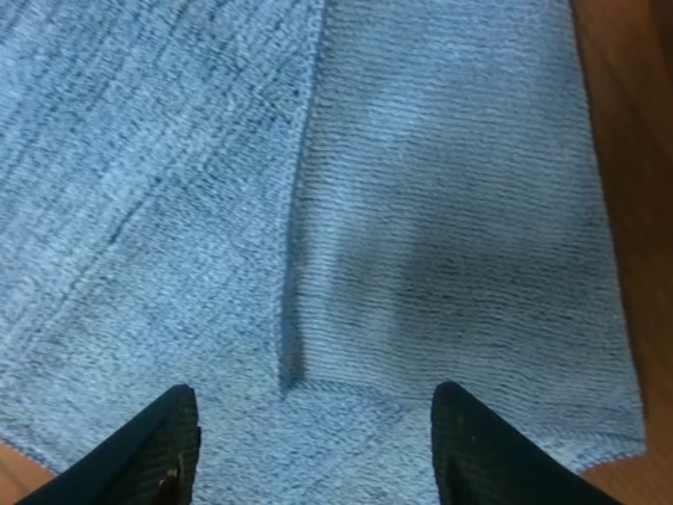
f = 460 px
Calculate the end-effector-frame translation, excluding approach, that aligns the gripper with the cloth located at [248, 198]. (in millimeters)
left by 19, then up by 26

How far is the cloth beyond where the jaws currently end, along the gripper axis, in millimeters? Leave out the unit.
65

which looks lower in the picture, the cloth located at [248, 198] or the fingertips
the fingertips

